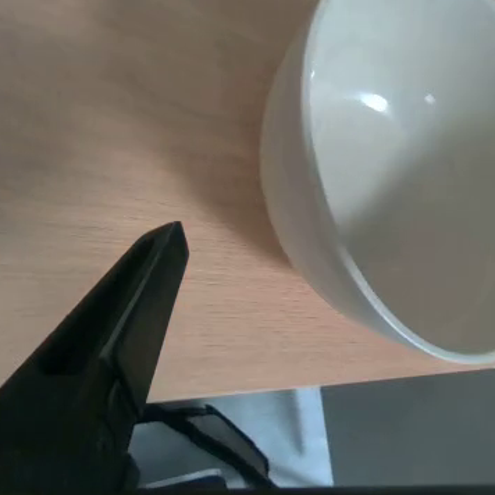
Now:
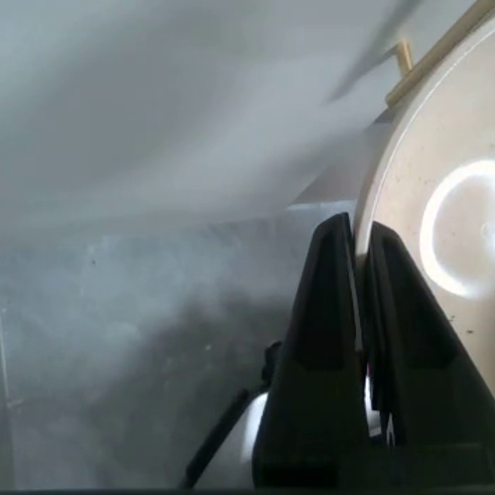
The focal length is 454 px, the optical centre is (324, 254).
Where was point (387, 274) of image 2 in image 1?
on the gripper
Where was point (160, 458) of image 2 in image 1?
out of view
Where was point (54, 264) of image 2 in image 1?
out of view
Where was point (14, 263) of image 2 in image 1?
out of view
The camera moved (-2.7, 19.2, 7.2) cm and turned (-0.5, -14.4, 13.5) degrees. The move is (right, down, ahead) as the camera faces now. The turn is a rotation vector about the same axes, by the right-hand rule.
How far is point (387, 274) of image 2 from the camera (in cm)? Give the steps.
Same point in image 1: it moves with the camera, so can't triangulate
Estimated depth ≈ 10.3 cm
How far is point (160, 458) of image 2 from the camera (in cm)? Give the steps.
Same point in image 1: out of view, so can't triangulate
Estimated depth ≈ 70.8 cm
